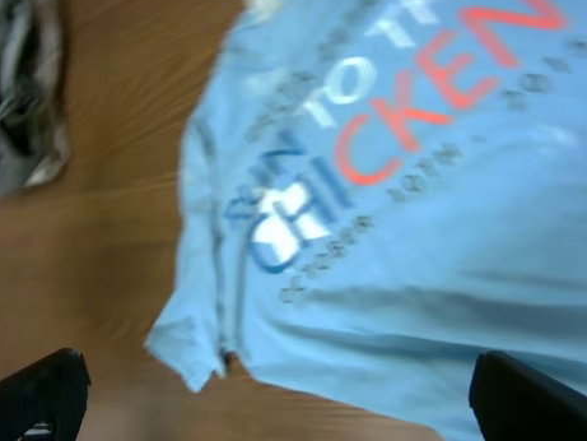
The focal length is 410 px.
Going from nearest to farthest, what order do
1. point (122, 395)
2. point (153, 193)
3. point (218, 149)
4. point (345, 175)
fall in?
point (345, 175), point (218, 149), point (153, 193), point (122, 395)

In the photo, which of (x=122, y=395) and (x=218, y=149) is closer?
(x=218, y=149)

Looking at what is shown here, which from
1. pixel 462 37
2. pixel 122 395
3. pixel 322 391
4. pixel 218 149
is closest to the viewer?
pixel 462 37

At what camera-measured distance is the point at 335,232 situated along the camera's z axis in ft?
1.206

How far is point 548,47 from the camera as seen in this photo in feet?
0.938

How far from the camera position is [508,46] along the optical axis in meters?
0.297

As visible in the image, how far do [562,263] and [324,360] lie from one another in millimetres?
208

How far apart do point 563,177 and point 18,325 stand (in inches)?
28.37

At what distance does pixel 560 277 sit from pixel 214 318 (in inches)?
12.35

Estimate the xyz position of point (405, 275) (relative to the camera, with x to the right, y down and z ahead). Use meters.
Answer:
(0.092, 0.045, 0.342)

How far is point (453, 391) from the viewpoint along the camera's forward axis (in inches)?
13.01

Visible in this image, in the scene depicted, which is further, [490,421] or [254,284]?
[254,284]

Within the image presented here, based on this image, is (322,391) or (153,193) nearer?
(322,391)

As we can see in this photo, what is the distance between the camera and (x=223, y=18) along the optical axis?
1.330 ft

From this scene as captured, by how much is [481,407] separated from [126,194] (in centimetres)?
46.8

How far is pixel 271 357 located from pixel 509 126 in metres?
0.290

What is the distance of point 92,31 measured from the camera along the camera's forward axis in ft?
1.625

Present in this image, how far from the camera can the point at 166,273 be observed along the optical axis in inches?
18.38

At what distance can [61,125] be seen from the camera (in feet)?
1.748

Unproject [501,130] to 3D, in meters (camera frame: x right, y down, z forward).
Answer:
(0.150, -0.065, 0.303)

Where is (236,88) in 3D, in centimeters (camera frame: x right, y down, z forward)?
(-5.7, -13.0, 40.4)

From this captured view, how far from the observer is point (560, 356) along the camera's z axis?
0.970ft

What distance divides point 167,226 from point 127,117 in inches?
5.44
